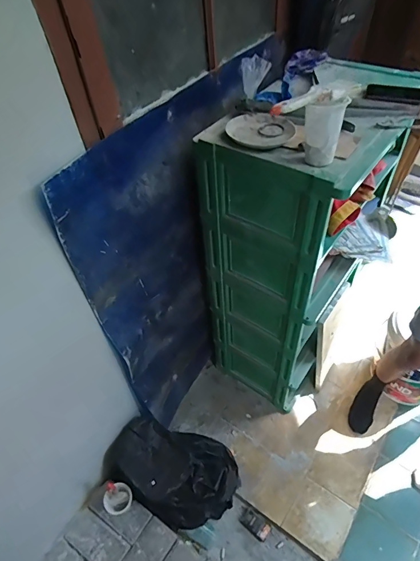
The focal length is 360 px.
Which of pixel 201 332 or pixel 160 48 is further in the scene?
pixel 201 332

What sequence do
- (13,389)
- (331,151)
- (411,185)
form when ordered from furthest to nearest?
(411,185), (13,389), (331,151)

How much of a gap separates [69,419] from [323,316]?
91.7 cm

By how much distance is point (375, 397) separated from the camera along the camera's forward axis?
1.546 metres

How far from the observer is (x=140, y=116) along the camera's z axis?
84.3 centimetres

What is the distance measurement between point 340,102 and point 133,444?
1228 millimetres

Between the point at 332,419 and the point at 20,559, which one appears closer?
the point at 20,559

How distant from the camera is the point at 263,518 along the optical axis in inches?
52.91

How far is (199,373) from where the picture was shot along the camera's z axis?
169.1 cm

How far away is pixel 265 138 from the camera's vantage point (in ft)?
2.781

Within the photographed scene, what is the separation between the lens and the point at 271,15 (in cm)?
118.9

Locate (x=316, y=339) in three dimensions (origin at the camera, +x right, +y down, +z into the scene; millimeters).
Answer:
(419, 233, 1420)

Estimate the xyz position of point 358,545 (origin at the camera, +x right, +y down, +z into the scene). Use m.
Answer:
(0.526, 0.942, 1.275)

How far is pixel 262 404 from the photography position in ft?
5.275

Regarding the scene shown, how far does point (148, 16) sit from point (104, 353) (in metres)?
0.857

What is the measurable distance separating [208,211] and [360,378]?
110.5cm

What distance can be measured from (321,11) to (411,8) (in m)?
1.141

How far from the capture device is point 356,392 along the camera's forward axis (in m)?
1.585

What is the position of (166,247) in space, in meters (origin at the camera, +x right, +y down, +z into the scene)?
(-0.127, -0.095, 1.050)

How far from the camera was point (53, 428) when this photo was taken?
107.1 cm

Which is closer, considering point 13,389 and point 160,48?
point 160,48

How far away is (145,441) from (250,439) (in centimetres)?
48.3

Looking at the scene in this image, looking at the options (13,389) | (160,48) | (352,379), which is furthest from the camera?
(352,379)
